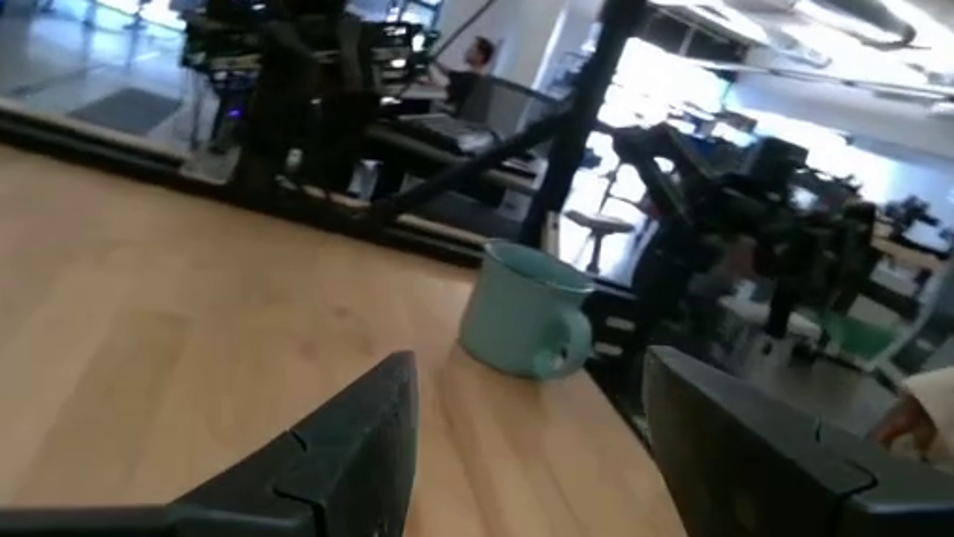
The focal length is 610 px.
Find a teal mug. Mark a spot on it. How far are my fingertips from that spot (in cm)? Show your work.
Where the fingertips would meet: pixel (526, 367), depth ≈ 11.0 cm
Teal mug: pixel (526, 327), depth ≈ 52.9 cm
Forward = object depth - fingertip depth = 52.9 - 11.0 = 41.9 cm
Right of the fingertips ≈ 3.9 cm
Down from the fingertips ≈ 3.8 cm
Distance = √(forward² + right² + down²) = √(41.9² + 3.9² + 3.8²) = 42.3 cm
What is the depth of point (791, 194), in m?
0.778
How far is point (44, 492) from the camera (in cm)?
26.5
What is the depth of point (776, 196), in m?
0.785
